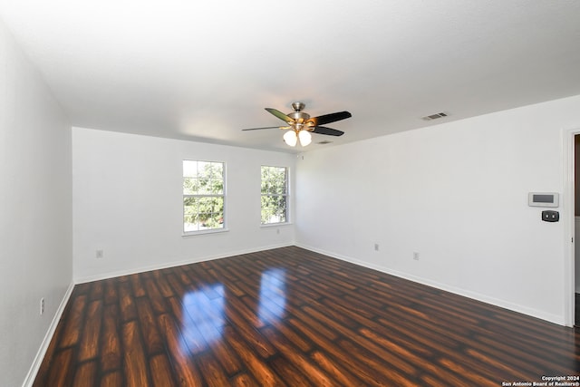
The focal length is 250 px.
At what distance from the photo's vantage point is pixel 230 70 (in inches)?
80.2

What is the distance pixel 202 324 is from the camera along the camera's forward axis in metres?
2.66

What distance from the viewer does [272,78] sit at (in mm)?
2172

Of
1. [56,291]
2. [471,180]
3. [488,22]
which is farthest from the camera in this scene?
[471,180]

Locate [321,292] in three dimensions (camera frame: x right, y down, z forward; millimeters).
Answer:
(448, 1417, 3535)

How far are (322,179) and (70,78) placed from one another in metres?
4.52

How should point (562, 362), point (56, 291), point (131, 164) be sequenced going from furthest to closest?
point (131, 164) > point (56, 291) > point (562, 362)

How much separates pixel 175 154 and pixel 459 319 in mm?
5069

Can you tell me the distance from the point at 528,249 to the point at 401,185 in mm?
1774

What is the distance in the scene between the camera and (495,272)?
10.4 feet

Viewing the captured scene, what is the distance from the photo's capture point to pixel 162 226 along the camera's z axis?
183 inches

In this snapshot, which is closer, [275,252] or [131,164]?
[131,164]

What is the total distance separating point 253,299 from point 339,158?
335cm

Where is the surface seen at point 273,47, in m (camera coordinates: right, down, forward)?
(-0.12, -1.02, 1.73)

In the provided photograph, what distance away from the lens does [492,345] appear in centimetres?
229

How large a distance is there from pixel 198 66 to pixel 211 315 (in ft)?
8.51

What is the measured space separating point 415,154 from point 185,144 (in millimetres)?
4212

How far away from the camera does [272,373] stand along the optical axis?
1947mm

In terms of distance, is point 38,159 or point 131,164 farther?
point 131,164

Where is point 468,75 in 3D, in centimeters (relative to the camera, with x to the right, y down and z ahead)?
(155, -103, 214)

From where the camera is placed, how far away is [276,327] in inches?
103

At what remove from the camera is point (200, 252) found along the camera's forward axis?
510 cm

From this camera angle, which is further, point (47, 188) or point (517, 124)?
point (517, 124)
